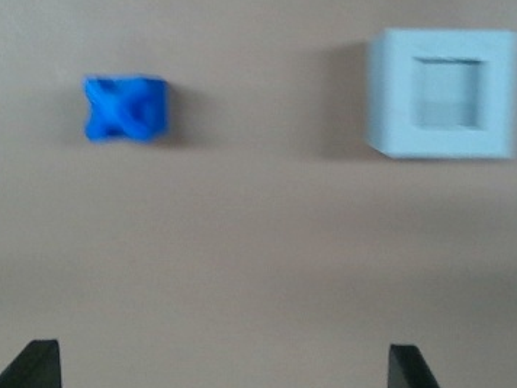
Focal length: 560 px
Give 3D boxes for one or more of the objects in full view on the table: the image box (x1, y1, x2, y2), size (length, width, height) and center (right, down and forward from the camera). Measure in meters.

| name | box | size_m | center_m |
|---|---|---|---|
| blue plastic cube | [83, 76, 168, 142] | [0.051, 0.044, 0.086] | [-0.098, -0.066, 0.428] |

